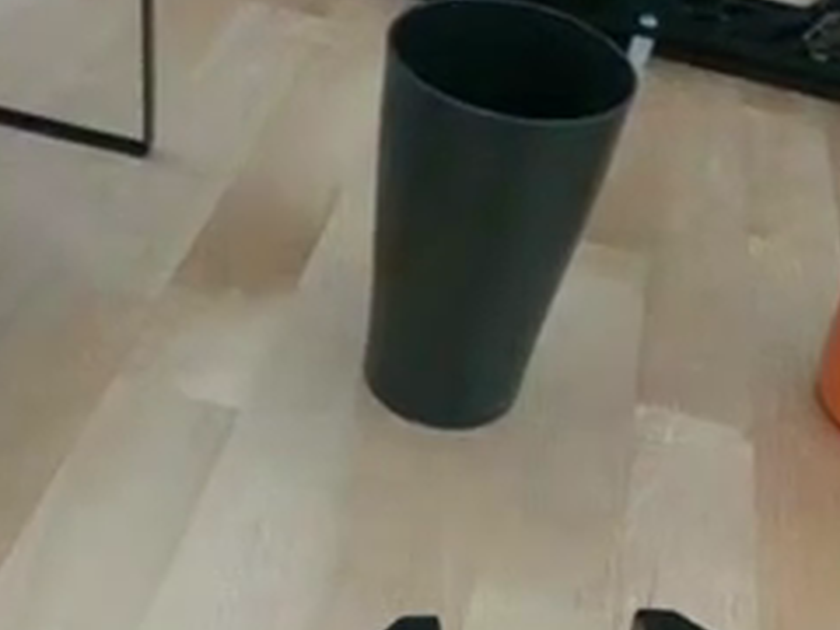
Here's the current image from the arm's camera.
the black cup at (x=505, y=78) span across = 67 millimeters
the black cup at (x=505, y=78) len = 144 millimeters
